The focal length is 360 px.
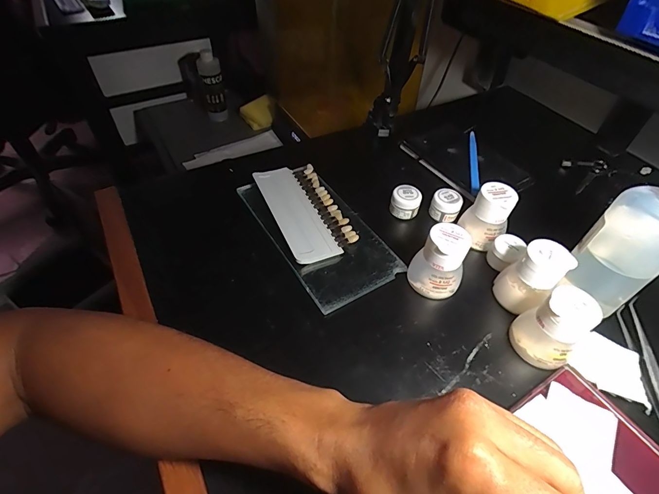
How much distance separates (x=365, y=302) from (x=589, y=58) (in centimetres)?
54.4

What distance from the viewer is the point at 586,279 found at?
33.2 centimetres

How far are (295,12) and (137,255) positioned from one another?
62.5 cm

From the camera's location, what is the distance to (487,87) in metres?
0.667

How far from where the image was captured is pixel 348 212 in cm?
41.8

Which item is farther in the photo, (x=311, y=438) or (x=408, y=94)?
(x=408, y=94)

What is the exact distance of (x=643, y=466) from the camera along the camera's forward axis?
0.256 metres

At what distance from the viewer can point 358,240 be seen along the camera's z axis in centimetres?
39.0

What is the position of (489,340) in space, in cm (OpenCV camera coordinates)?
(14.4, 8.4, 32.8)

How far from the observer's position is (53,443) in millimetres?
879

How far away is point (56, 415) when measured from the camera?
0.768ft

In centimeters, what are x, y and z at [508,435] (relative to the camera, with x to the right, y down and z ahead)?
(8.3, 8.8, 16.9)

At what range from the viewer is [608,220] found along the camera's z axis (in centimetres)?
30.4

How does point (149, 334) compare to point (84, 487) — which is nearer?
point (149, 334)

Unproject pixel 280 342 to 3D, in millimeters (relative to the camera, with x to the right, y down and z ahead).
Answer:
(-42, 82, 313)

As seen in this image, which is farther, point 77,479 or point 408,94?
point 77,479

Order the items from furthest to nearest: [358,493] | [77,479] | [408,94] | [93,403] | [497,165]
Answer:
[77,479], [408,94], [497,165], [93,403], [358,493]

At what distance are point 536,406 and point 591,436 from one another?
40 millimetres

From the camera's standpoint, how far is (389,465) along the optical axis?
17.6 centimetres

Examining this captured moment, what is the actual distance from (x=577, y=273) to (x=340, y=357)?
0.230 metres

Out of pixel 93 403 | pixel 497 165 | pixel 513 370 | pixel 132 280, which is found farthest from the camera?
pixel 497 165

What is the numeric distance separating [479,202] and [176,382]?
1.047ft

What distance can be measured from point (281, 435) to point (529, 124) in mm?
660
